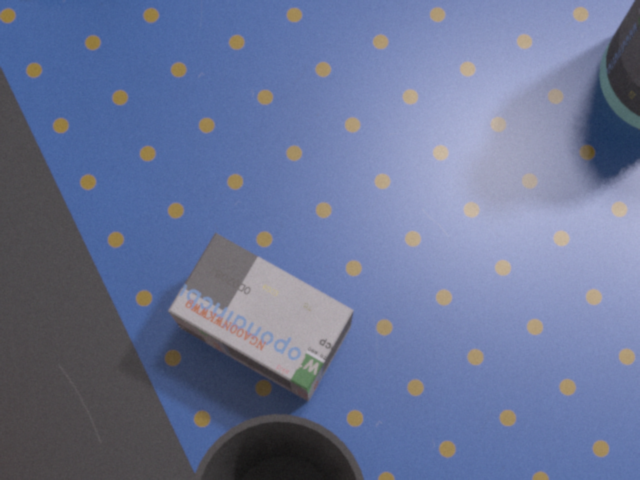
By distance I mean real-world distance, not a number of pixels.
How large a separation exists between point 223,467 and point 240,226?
5.00 inches

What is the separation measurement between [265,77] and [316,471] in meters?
0.195

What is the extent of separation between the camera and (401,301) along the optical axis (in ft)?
2.077

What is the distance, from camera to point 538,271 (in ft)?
2.087

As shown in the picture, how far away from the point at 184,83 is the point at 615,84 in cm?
21.0

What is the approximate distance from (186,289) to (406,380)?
0.119m

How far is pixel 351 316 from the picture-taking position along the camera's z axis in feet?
1.926

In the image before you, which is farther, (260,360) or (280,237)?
(280,237)

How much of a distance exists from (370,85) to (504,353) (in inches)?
5.81

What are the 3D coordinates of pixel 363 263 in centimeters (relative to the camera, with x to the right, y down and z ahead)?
(2.1, 1.1, 63.7)

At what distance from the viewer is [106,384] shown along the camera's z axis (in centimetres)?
62.5

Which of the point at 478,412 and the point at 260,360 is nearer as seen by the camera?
the point at 260,360

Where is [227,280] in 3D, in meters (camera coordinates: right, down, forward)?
(-0.041, 0.018, 0.579)

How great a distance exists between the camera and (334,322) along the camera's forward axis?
575 mm

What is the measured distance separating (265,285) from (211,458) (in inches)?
3.20

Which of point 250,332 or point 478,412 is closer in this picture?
point 250,332

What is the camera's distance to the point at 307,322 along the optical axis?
0.575 m

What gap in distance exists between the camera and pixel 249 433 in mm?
555

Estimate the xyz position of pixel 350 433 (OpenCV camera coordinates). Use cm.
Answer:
(1.4, 9.1, 62.0)

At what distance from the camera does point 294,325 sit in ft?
1.887

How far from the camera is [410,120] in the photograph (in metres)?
0.652
